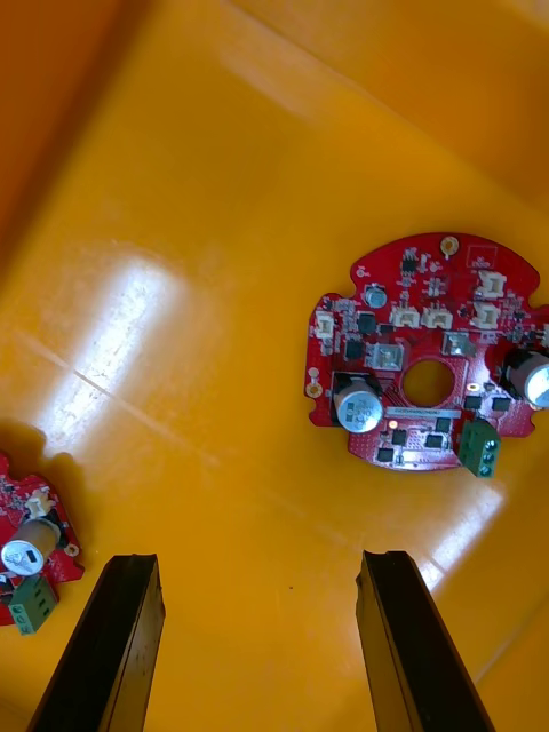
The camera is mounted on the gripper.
Compute the depth of the spot at (81,175) in camera coordinates.
It's 168 mm away.
Guess how far the spot at (150,206) is from the lens.
I'd say 168 mm.
distance camera the spot at (286,286)
Close to 170 mm.
Could you estimate how far the spot at (367,479) is from the camera?
It's roughly 180 mm from the lens.
How far off is the spot at (412,485) from whoever took this picture?
Roughly 180 mm from the viewpoint.
How far is the spot at (495,594) from where the picture was taken?
Approximately 184 mm.
How far does the camera sit from the spot at (239,22)?
Looks like 158 mm.
